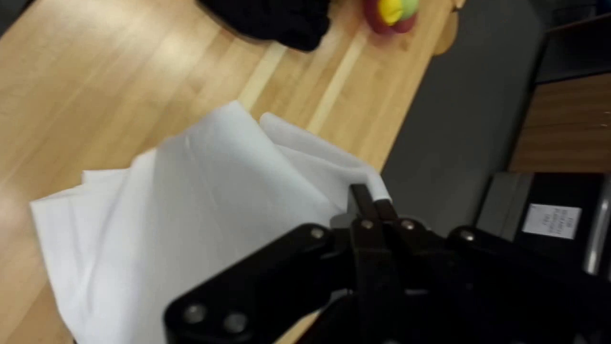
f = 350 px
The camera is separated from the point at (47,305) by 412 millimeters.
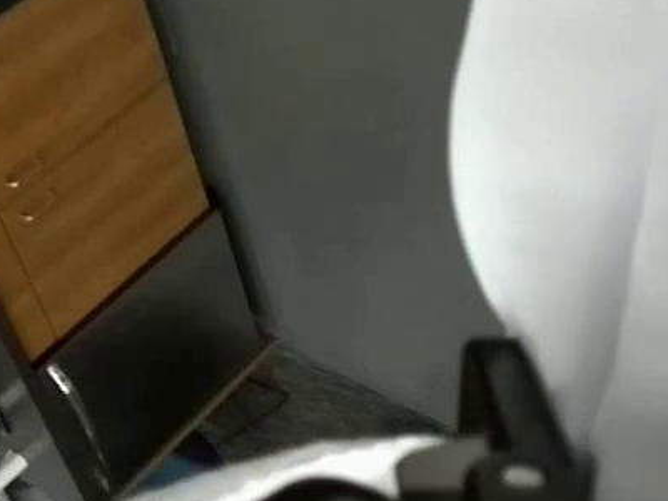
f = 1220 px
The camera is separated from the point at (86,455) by 3478 millimeters.
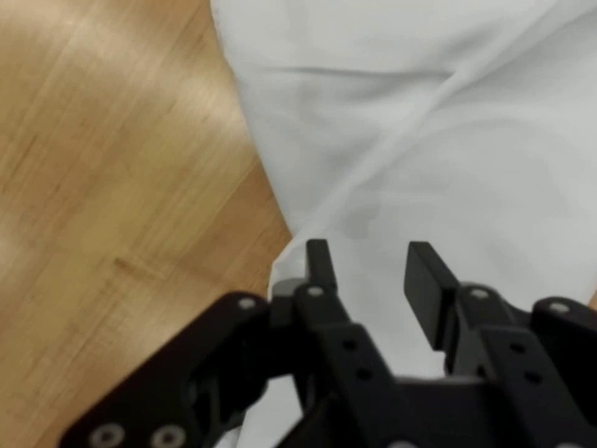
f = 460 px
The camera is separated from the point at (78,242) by 230 millimeters.
